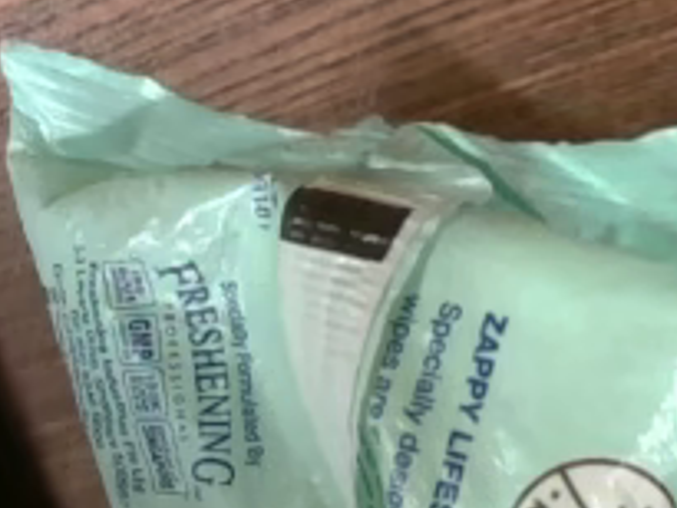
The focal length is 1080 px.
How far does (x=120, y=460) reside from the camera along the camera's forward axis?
104 mm

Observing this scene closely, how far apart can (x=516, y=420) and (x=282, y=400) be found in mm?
24

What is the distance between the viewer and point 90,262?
9.9 cm

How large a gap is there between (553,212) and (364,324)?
0.025m

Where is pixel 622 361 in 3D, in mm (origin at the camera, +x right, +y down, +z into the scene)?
(21, 8, 77)

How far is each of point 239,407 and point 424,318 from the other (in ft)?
0.073

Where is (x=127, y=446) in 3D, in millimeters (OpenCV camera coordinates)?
(-19, 18, 103)

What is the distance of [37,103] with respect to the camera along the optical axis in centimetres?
10.9

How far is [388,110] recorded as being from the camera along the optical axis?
0.434ft

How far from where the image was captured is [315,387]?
0.086 metres

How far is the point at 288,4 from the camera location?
13.5 cm

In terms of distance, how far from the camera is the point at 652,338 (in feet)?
0.254

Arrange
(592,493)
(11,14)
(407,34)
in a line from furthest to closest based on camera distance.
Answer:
(11,14)
(407,34)
(592,493)

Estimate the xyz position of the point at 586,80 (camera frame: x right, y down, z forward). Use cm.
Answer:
(2.9, -2.0, 12.2)

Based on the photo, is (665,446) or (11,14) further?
(11,14)

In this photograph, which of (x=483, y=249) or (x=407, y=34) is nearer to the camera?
(x=483, y=249)

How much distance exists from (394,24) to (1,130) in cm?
5.9

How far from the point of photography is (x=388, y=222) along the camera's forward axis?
0.086 meters

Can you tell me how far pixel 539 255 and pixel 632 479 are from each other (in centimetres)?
1.8

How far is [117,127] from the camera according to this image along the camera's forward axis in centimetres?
11.0

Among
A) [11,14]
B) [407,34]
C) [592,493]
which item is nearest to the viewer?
[592,493]

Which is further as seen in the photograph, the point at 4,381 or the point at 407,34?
the point at 4,381

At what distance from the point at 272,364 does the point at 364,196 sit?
0.017 meters
